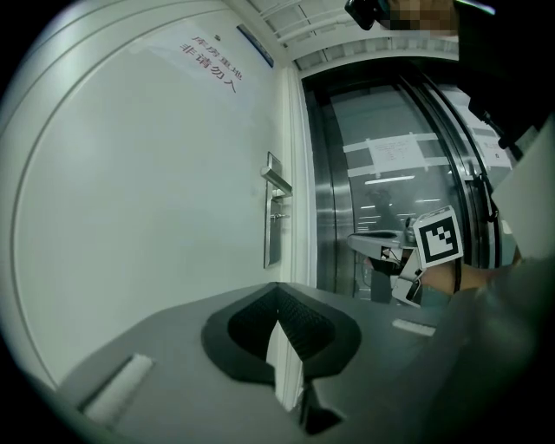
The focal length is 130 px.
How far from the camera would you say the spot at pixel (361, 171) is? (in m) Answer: 0.667 m.
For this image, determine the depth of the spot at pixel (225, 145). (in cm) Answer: It's about 23.8 cm away.
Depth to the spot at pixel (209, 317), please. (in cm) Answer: 5.5 cm from the camera.
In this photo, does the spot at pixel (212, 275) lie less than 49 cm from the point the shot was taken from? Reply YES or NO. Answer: YES
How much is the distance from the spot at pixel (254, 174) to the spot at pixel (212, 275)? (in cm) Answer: It's about 23.9 cm.
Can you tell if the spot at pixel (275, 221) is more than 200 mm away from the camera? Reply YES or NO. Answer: YES
